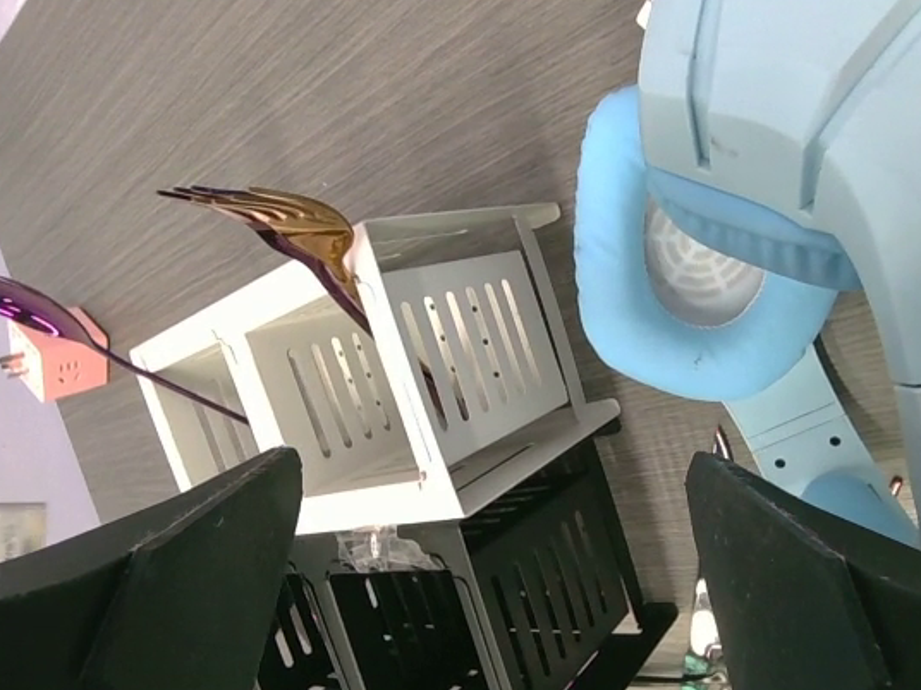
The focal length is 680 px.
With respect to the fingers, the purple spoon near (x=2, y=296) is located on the left.
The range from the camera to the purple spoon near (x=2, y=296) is two hundred ninety millimetres.
